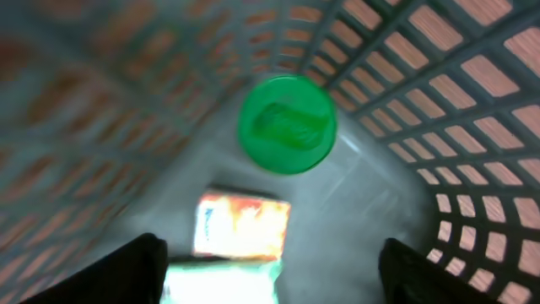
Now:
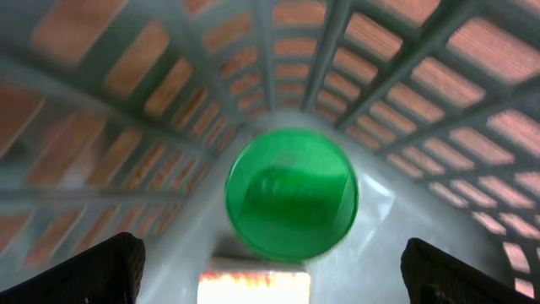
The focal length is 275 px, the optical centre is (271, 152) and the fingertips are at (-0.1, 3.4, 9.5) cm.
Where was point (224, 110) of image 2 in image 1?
[239, 59]
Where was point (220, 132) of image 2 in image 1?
[231, 80]
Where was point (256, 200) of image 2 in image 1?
[261, 127]
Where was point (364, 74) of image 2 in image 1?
[351, 43]
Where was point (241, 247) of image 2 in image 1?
[234, 181]
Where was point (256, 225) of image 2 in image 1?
[260, 143]
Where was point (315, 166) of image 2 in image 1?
[308, 107]
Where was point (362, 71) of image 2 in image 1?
[351, 39]
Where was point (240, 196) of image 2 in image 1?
[249, 122]
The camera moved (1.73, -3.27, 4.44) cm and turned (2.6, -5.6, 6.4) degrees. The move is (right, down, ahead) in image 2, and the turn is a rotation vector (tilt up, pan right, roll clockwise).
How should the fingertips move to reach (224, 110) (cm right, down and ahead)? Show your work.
In image 1: (239, 59)
Lens distortion: small
With the camera's turn undone = (239, 59) rotated by (-2.6, 5.6, -6.4) degrees = (257, 76)
Disparity in y = 76 - 110 = -34 px
Pixels from centre = 76 - 152 = -76 px
Depth = (focal length * move down - pixels from centre * move ahead) / disparity = (275 * (-3.27) - (-76) * 4.44) / (-34) = (-899.25 - (-337.44)) / (-34) = -561.81 / (-34) = 16.5 cm
Right of the camera = (x - centre x) * depth / focal length = (224 - 271) * 16.5 / 275 = -2.8 cm
Down from the camera = (y - centre y) * depth / focal length = (110 - 152) * 16.5 / 275 = -2.5 cm
From the fingertips = (right, down, depth) - fingertips = (-2.8, -2.5, 16.5) - (-0.1, 3.4, 9.5) = (-2.7, -5.9, 7.0) cm
Between the fingers? no
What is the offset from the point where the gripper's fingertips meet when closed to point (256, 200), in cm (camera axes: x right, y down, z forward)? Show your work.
In image 1: (261, 127)
Lens distortion: small
With the camera's turn undone = (261, 127) rotated by (-2.6, 5.6, -6.4) degrees = (286, 139)
Disparity in y = 139 - 200 = -61 px
Pixels from centre = 139 - 152 = -13 px
Depth = (focal length * move down - pixels from centre * move ahead) / disparity = (275 * (-3.27) - (-13) * 4.44) / (-61) = (-899.25 - (-57.72)) / (-61) = -841.53 / (-61) = 13.8 cm
Right of the camera = (x - centre x) * depth / focal length = (256 - 271) * 13.8 / 275 = -0.8 cm
Down from the camera = (y - centre y) * depth / focal length = (200 - 152) * 13.8 / 275 = 2.4 cm
From the fingertips = (right, down, depth) - fingertips = (-0.8, 2.4, 13.8) - (-0.1, 3.4, 9.5) = (-0.7, -1.0, 4.3) cm
Between the fingers? no
